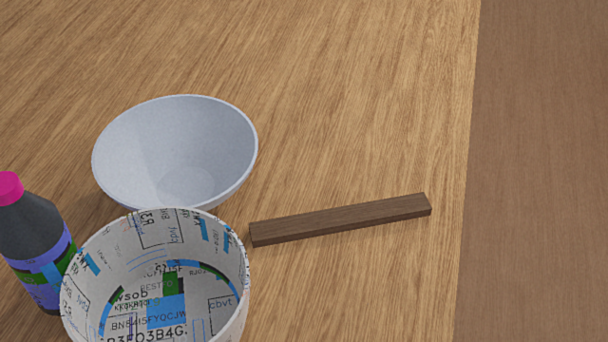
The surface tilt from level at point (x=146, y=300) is 0°.
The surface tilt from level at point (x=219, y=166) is 42°.
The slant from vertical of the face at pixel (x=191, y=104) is 22°.
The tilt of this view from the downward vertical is 42°.
